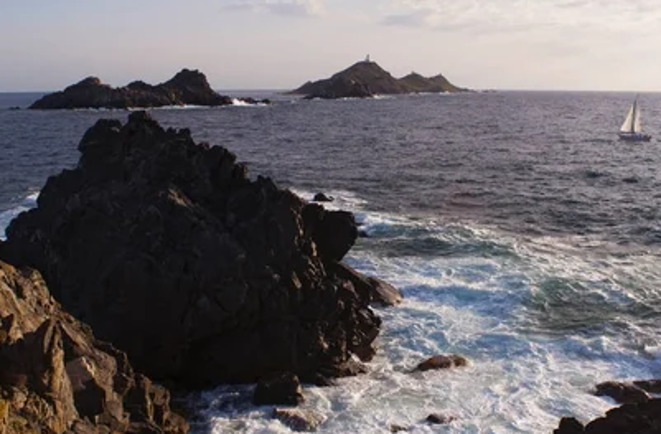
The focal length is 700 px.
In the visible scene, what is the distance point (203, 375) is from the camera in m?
31.5

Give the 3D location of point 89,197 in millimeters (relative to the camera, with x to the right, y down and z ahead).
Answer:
(-12956, -1037, 38309)

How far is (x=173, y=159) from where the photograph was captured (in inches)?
1560

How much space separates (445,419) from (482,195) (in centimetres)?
4594

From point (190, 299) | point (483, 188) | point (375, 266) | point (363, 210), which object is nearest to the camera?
point (190, 299)

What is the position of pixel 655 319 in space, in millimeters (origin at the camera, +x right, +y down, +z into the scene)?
(17049, 5367, 36203)

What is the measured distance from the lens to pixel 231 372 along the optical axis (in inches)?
1239

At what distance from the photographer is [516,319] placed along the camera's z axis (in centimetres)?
3699

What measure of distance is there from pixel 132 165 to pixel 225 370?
1528 centimetres

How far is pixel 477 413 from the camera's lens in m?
27.2

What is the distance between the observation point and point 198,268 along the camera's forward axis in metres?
32.7

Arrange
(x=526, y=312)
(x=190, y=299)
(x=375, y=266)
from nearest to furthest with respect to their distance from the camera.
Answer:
(x=190, y=299) → (x=526, y=312) → (x=375, y=266)

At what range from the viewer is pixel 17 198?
65.1 m

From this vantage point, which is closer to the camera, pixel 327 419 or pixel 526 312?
pixel 327 419

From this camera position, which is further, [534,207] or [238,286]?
[534,207]

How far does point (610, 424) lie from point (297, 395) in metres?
12.5

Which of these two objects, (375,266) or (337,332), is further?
(375,266)

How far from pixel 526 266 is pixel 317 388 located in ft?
68.0

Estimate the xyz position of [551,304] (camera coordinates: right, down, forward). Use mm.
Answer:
(12375, 4900, 38827)

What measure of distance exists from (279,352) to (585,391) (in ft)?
44.1

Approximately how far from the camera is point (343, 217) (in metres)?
39.2

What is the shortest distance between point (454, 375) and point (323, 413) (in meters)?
6.51

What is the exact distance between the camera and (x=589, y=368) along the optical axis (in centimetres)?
3102
